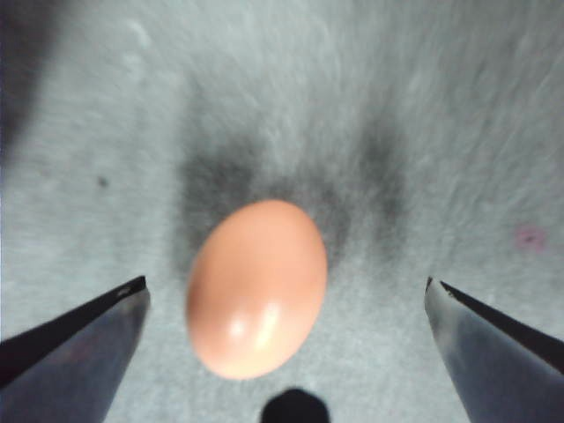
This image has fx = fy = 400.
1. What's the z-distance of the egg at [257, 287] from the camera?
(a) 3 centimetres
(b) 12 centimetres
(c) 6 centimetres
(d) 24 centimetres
(b) 12 centimetres
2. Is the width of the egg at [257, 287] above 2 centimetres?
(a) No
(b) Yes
(b) Yes
